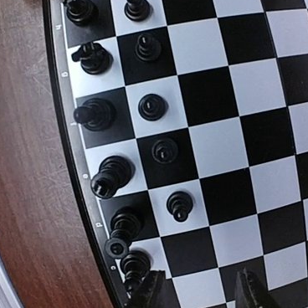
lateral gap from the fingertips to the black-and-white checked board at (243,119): Right: 26 mm.
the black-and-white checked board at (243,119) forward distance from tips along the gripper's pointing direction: 97 mm.
